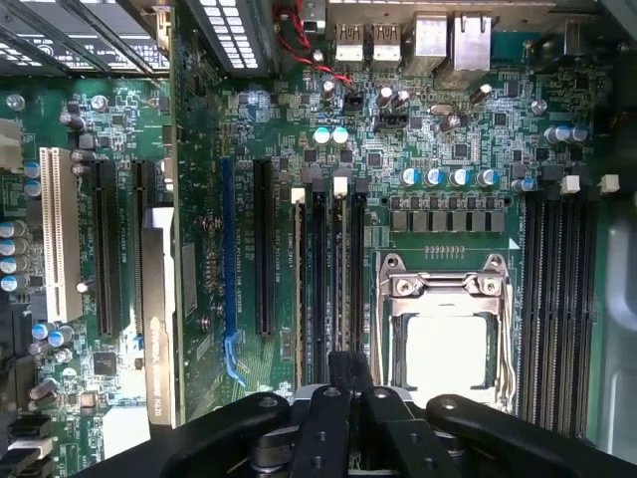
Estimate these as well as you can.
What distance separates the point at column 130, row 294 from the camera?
0.206 m
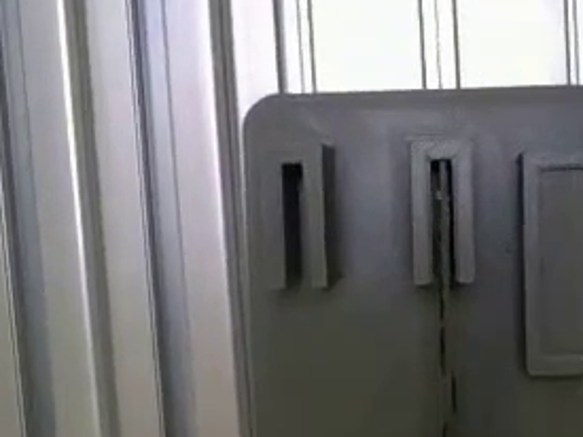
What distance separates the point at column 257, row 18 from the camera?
0.236 m
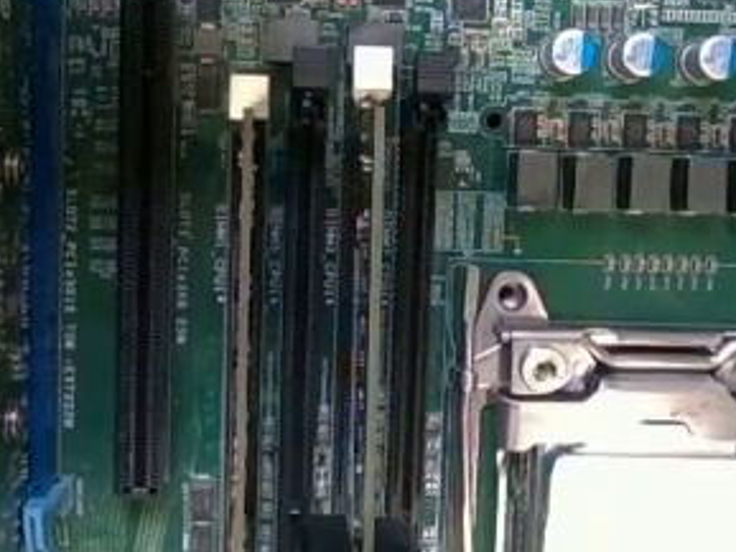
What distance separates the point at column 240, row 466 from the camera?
0.163 m
